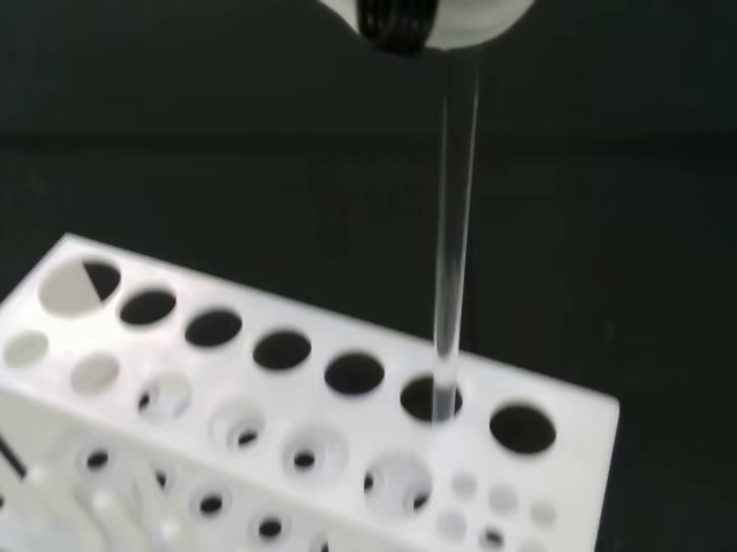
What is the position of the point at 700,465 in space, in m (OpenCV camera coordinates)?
(0.147, 0.085, 0.319)

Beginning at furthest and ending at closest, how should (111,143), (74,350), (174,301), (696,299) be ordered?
(111,143) → (696,299) → (174,301) → (74,350)

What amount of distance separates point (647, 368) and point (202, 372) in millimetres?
223

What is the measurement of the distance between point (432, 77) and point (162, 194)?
216 millimetres

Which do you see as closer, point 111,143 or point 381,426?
point 381,426

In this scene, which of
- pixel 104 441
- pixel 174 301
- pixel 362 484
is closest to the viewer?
pixel 362 484

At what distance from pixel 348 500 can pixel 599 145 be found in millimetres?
335

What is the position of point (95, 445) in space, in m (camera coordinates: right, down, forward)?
(-0.127, 0.078, 0.325)

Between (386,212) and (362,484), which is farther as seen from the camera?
(386,212)

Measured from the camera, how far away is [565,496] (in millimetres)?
216

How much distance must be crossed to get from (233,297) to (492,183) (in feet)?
0.74

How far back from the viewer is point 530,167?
0.45 meters

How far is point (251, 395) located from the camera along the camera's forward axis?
242 millimetres

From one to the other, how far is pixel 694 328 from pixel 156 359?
271 millimetres

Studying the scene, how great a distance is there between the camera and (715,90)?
0.51 metres

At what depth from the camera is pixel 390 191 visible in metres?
0.44

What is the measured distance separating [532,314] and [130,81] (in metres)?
0.34

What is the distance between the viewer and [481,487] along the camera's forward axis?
0.22m

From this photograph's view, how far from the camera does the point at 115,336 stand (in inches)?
10.26

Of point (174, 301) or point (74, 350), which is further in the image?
point (174, 301)

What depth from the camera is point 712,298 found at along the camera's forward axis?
1.250ft

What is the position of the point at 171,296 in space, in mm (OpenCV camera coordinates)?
(-82, 8, 288)

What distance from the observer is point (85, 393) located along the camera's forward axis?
24.7 centimetres
